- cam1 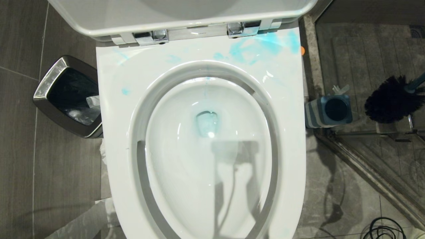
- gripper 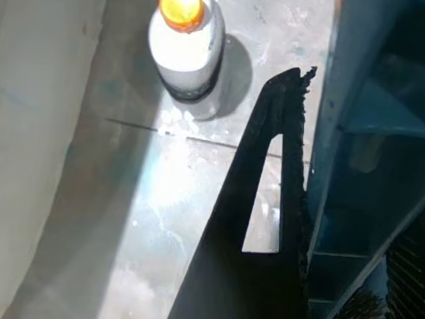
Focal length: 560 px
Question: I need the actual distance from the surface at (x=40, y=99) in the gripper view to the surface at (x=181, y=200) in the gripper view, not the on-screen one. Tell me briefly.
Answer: Estimated: 0.202m.

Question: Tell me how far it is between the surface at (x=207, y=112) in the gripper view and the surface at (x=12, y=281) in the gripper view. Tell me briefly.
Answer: Roughly 0.288m in a straight line.

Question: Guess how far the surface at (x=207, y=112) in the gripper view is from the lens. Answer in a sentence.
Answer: The depth is 0.684m.

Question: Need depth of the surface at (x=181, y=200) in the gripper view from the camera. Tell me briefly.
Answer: 0.687m from the camera.

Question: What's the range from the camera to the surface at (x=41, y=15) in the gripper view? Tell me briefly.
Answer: Close to 0.544m.

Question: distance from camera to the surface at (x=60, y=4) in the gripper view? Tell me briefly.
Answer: 0.576m or so.

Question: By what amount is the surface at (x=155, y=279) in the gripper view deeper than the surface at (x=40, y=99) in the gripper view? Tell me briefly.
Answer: Roughly 0.093m.

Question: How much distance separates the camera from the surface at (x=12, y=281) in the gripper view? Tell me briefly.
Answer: Estimated at 0.656m.

